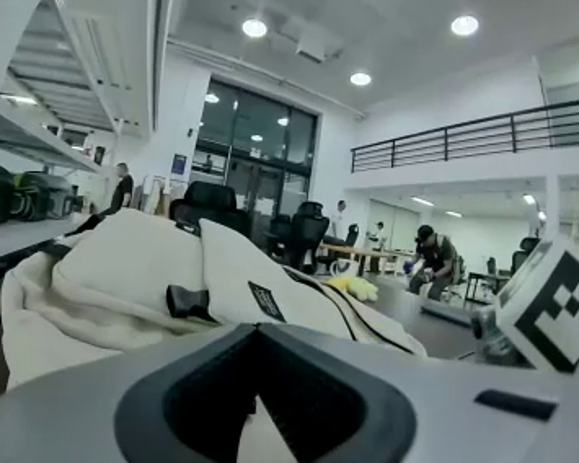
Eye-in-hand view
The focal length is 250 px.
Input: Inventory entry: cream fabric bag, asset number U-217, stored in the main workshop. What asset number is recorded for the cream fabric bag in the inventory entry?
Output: The recorded asset number is U-217.
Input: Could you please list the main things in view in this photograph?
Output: The view includes a cream-coloured bag, black office chairs, a yellow soft-looking item, shelving, several people, ceiling lights, a balcony railing and a panel with a black-and-white pattern.
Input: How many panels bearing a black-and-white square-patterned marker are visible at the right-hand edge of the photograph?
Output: Only one panel.
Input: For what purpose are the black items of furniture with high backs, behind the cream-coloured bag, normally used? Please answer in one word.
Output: Sitting
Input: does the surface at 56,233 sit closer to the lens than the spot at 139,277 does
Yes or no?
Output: No
